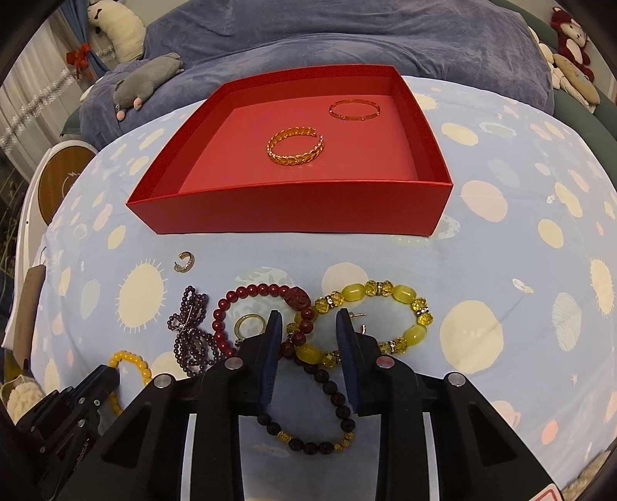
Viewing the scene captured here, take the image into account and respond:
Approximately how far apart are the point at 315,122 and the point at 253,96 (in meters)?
0.13

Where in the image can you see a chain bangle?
[295,147]

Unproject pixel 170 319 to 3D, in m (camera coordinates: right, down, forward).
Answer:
(-0.099, 0.043, 0.146)

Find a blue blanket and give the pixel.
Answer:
[347, 42]

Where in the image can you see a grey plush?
(149, 83)

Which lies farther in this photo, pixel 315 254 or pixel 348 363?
pixel 315 254

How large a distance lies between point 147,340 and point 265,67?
33.82 inches

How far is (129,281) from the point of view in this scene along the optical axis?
0.18 m

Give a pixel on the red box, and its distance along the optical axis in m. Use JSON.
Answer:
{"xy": [293, 216], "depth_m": 0.152}

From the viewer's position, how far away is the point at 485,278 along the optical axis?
13.0 centimetres

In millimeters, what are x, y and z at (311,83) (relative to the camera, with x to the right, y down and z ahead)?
(2, -238, 259)

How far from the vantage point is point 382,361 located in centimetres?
7.7

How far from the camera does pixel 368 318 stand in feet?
0.44

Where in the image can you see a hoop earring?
(185, 263)

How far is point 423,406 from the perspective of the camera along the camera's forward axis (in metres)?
0.06

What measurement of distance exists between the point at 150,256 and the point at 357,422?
0.21 metres

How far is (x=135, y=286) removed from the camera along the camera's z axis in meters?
0.17

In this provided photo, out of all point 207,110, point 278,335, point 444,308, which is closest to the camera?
point 278,335

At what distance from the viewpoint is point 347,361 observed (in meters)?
0.09

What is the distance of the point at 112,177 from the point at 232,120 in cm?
25.2

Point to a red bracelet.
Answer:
(247, 305)

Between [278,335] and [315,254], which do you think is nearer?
[278,335]

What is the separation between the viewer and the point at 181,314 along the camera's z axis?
141mm
